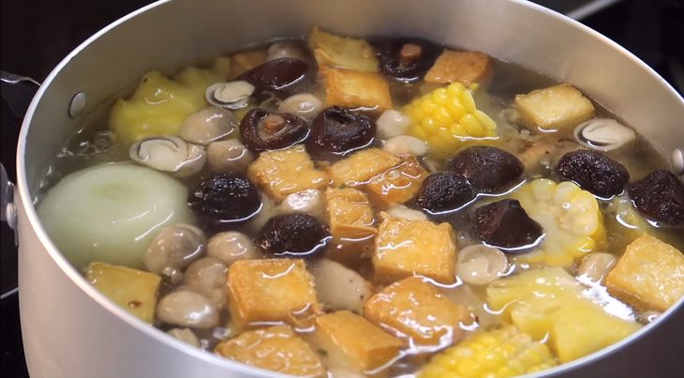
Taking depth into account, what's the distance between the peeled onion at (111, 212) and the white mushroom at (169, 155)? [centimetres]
approx. 5.3 centimetres
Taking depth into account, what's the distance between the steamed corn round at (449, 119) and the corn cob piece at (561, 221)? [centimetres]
approx. 8.9 centimetres
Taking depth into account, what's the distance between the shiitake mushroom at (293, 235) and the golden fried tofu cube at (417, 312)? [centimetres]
approx. 7.3 centimetres
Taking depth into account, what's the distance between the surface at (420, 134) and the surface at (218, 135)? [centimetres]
approx. 10.9 centimetres
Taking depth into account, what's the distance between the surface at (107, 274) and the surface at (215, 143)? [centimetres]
approx. 11.0 centimetres
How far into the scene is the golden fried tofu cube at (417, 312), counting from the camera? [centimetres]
approx. 55.3 centimetres
